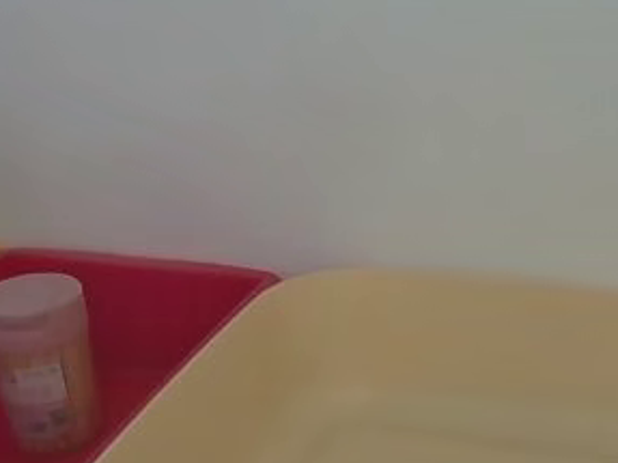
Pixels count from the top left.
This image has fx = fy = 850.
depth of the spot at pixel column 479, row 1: 393 millimetres
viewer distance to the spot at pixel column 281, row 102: 450 millimetres
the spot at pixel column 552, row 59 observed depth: 387 millimetres
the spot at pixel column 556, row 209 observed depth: 408 millimetres
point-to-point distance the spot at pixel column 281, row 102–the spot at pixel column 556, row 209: 151 millimetres
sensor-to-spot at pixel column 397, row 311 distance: 444 millimetres
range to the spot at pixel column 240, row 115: 461 millimetres
